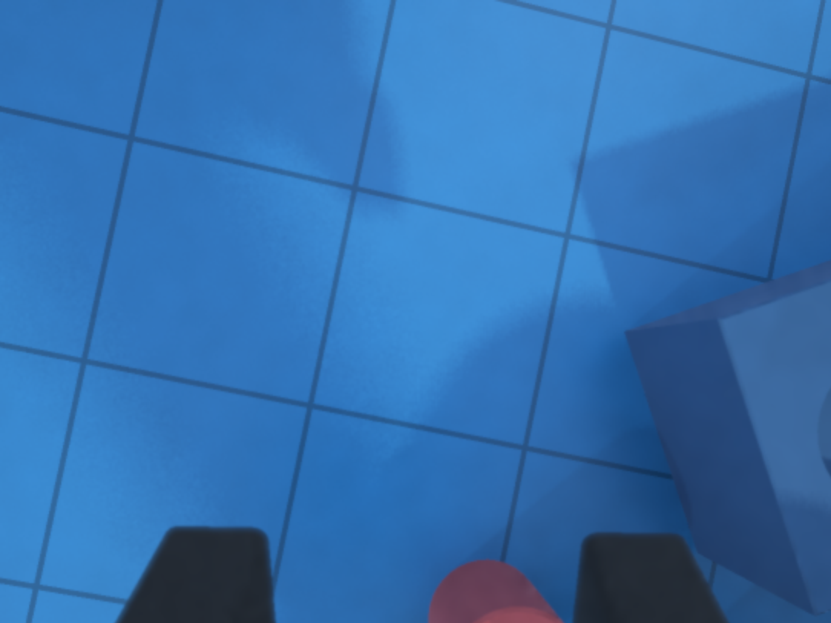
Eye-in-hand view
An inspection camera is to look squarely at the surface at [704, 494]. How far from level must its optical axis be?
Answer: About 0 deg
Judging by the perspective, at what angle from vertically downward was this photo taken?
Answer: About 6 deg
